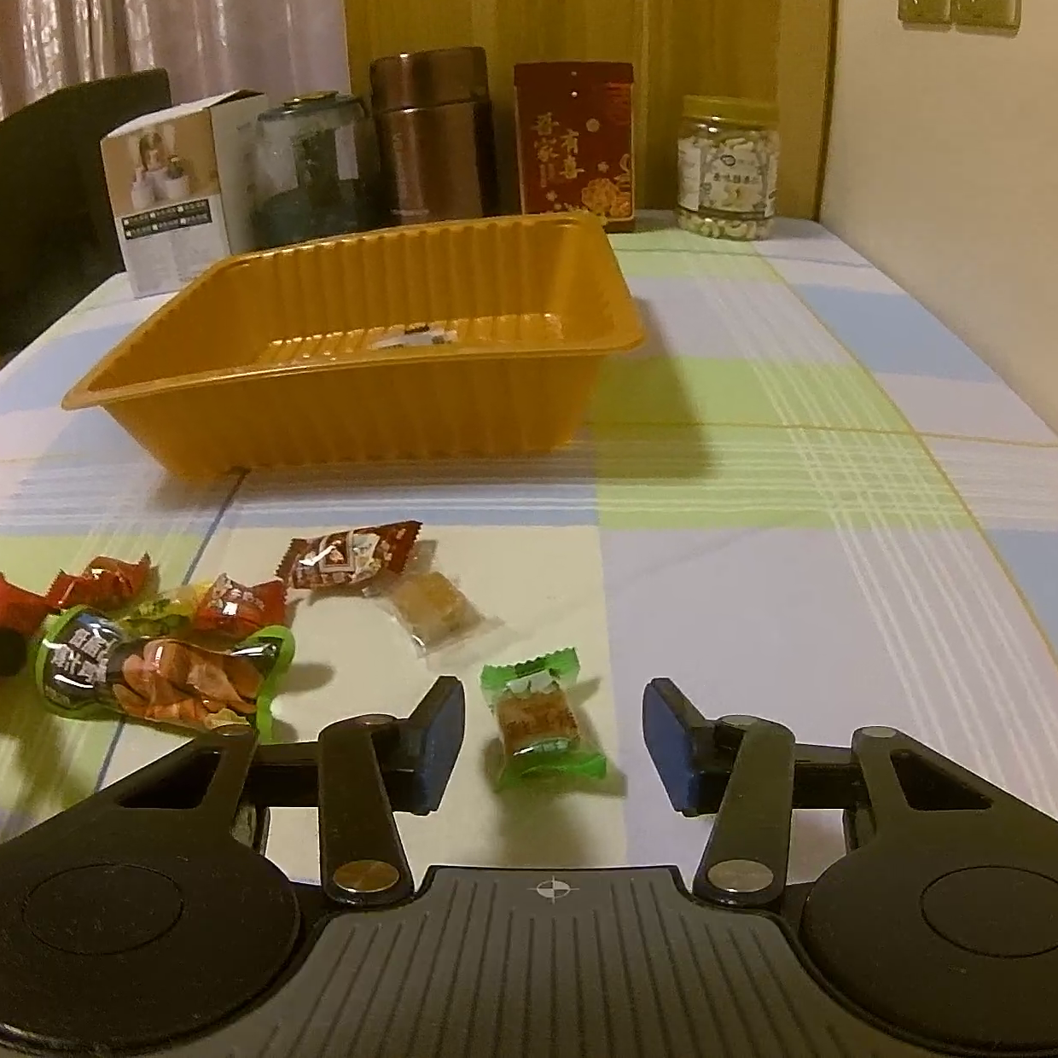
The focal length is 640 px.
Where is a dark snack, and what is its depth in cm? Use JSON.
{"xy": [347, 559], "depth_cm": 22.0}
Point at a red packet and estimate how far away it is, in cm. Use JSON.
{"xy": [110, 582], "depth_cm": 21.6}
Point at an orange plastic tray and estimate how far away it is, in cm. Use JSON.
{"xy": [257, 370], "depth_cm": 23.1}
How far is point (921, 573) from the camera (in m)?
0.22
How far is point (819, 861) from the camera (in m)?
0.14
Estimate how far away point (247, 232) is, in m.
0.52
